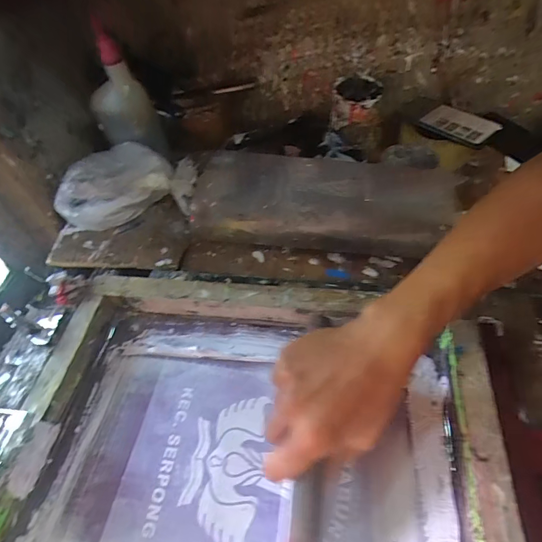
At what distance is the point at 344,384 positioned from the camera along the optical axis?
10.27 inches

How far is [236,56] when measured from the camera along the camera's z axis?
689 millimetres

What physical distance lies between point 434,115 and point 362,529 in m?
0.581

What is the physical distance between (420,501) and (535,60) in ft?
2.228

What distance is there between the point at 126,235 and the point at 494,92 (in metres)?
0.680

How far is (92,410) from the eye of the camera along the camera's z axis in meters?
0.406

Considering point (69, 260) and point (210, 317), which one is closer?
point (210, 317)

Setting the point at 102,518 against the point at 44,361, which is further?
the point at 44,361

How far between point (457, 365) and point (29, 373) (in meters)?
0.446

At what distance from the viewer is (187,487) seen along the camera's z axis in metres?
0.355

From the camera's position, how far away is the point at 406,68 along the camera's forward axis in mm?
650

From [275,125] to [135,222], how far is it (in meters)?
0.341

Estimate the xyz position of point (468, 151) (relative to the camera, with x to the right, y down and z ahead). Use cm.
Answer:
(31.4, -19.1, 58.7)

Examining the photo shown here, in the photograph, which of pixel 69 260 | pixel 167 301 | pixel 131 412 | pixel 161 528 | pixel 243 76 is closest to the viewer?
pixel 161 528

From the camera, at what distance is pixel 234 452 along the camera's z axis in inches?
14.65

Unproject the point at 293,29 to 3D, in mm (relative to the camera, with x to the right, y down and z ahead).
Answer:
(37, -408, 615)

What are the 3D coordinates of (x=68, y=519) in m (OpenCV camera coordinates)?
(-0.189, 0.232, 0.344)

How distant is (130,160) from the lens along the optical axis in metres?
0.576

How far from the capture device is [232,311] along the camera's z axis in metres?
0.442

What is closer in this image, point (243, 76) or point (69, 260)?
point (69, 260)

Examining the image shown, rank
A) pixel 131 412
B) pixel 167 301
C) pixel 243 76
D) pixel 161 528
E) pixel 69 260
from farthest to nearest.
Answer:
pixel 243 76 > pixel 69 260 > pixel 167 301 > pixel 131 412 > pixel 161 528

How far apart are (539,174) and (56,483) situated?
529 millimetres

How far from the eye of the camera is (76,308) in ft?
1.451
